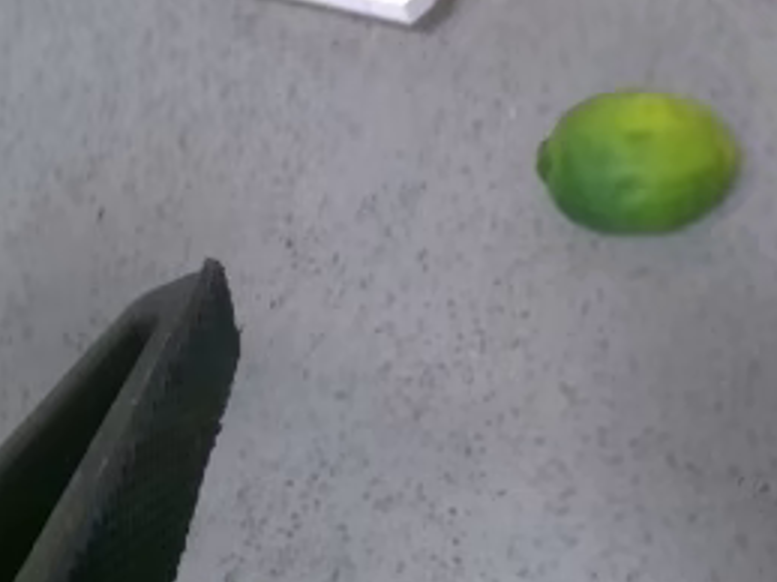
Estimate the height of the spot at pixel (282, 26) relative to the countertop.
About 0.0 centimeters
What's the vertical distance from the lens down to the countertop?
About 42.1 centimeters
